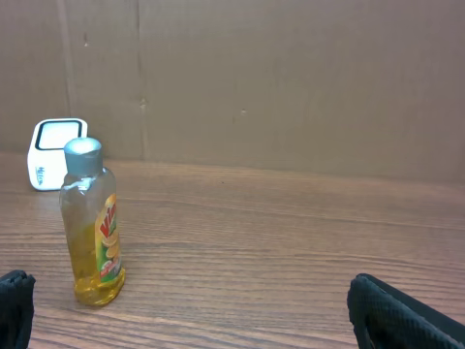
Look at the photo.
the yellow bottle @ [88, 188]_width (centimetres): 4.6
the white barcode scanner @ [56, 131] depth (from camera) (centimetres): 54.7
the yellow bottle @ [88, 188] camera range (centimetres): 27.0
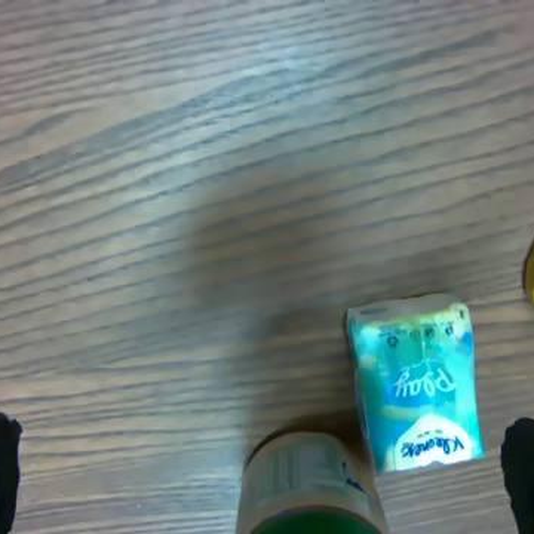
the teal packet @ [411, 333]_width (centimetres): 5.0
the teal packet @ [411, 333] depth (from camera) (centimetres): 20.2
